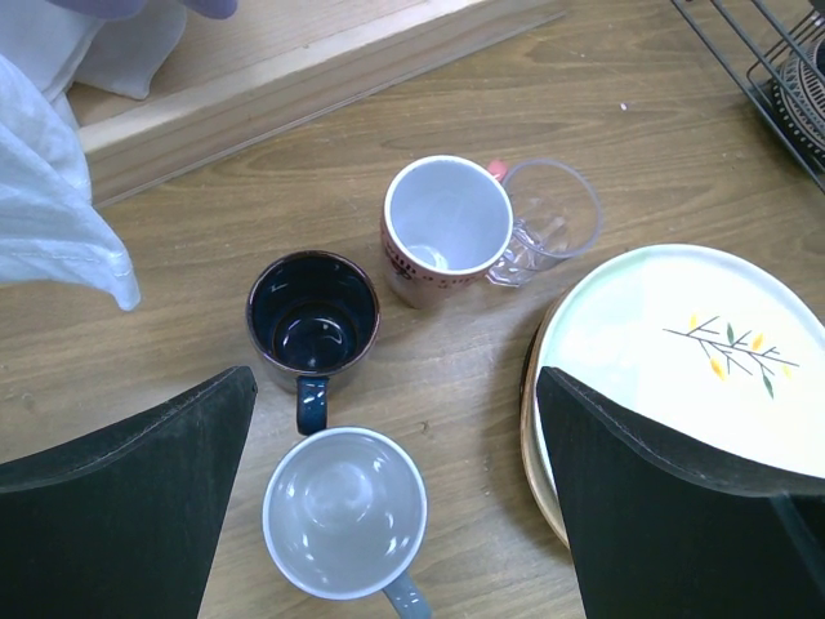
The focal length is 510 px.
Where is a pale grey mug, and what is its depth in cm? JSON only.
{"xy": [344, 499], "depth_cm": 28.3}
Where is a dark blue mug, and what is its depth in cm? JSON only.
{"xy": [313, 315], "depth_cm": 30.7}
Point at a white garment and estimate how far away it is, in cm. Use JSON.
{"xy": [56, 237], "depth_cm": 13.8}
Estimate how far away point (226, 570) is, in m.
0.273
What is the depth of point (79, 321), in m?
0.297
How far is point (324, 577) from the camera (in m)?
0.213
